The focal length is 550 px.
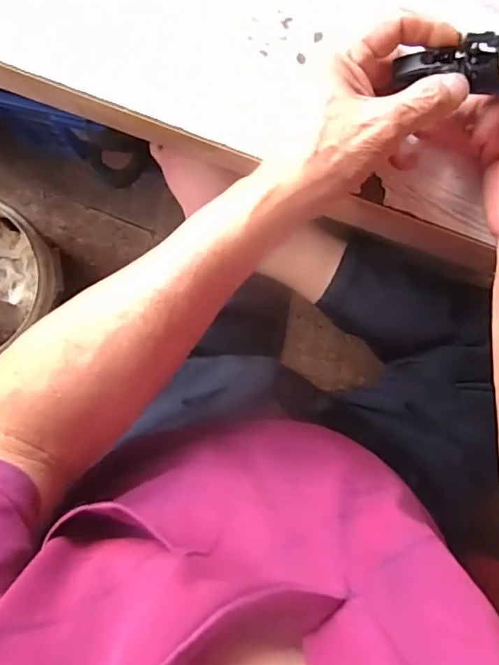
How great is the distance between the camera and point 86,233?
1061 mm

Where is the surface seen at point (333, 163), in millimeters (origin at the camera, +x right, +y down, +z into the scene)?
(44, -90, 280)

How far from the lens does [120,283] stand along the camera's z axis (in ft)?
1.041

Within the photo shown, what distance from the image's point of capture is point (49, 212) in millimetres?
1071

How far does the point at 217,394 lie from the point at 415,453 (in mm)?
197

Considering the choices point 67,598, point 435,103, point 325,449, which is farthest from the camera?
point 325,449

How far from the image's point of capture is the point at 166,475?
1.200ft

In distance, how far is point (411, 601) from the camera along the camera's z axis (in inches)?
11.14

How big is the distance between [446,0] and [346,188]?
0.192 m

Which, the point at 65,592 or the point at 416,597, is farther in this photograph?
the point at 416,597

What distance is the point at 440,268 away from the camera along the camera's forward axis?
0.579m

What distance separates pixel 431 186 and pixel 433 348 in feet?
0.926

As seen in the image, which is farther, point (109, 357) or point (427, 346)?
point (427, 346)

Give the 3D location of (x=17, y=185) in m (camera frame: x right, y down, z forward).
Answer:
(-0.464, -0.297, 1.065)

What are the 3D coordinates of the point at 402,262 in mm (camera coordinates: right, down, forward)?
(165, -79, 593)

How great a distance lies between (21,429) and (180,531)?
0.342ft

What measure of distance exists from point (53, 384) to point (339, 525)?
0.175m

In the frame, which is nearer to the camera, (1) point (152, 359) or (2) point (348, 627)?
(2) point (348, 627)

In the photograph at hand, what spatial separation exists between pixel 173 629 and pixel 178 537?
0.339ft

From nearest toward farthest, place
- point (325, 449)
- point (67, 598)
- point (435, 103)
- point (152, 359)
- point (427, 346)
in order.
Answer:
point (67, 598) → point (435, 103) → point (152, 359) → point (325, 449) → point (427, 346)

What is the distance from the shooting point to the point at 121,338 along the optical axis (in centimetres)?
31.3

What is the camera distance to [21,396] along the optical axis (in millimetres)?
312

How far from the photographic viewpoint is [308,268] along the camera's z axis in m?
0.561
